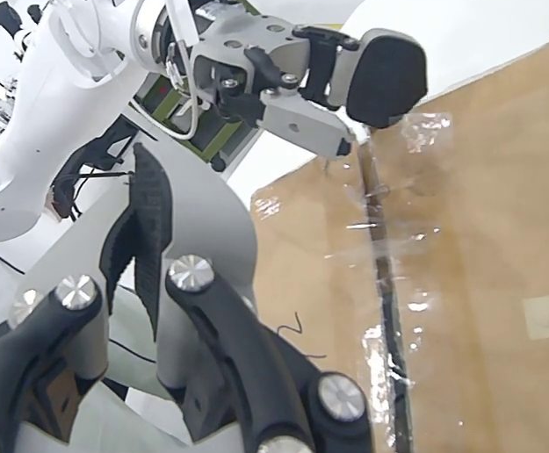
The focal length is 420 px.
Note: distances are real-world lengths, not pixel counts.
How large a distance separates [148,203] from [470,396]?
184 millimetres

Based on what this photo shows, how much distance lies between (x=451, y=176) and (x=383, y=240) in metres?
0.054

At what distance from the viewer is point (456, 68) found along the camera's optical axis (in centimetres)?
54.0

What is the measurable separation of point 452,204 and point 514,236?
3.8cm

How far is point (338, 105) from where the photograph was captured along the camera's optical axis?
0.939ft

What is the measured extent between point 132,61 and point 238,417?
340 mm

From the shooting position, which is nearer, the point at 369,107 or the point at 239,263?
the point at 239,263

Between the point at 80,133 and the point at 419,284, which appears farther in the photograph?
the point at 80,133

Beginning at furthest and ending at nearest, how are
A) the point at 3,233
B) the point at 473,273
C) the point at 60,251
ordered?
the point at 3,233, the point at 473,273, the point at 60,251

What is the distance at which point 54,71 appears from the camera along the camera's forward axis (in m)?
0.347

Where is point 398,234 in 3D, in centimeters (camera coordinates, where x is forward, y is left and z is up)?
(28.2, -7.0, -0.4)

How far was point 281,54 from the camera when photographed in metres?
0.267

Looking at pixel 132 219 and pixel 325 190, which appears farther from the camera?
pixel 325 190

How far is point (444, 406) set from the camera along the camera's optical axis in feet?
0.734

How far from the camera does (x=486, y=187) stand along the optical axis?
10.24 inches

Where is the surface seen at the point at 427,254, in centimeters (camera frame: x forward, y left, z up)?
(26.5, -8.1, -1.5)

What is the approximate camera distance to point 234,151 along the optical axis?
206.0cm

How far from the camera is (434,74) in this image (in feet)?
1.833

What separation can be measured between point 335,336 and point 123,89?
274mm

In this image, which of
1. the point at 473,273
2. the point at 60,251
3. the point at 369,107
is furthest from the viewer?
the point at 369,107

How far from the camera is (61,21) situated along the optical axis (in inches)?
13.05

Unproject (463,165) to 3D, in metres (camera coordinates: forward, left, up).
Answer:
(0.275, -0.105, 0.036)

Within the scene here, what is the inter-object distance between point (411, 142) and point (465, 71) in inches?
11.28
